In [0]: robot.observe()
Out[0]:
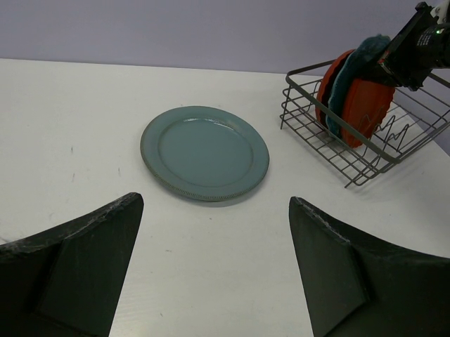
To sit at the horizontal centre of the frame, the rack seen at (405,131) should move left.
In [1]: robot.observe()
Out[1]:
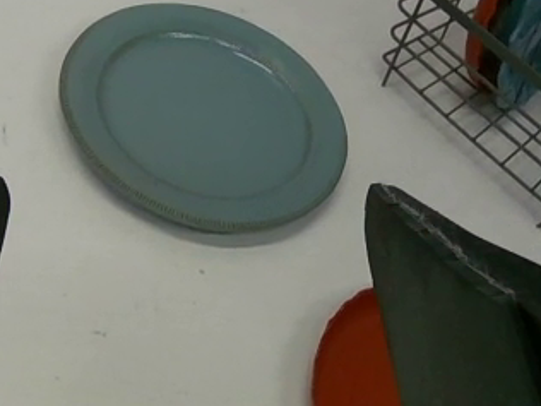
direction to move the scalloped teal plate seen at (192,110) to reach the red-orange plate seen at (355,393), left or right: right
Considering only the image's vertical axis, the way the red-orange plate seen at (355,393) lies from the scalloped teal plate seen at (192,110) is down.
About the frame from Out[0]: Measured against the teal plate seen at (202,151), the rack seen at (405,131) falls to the right in the image.
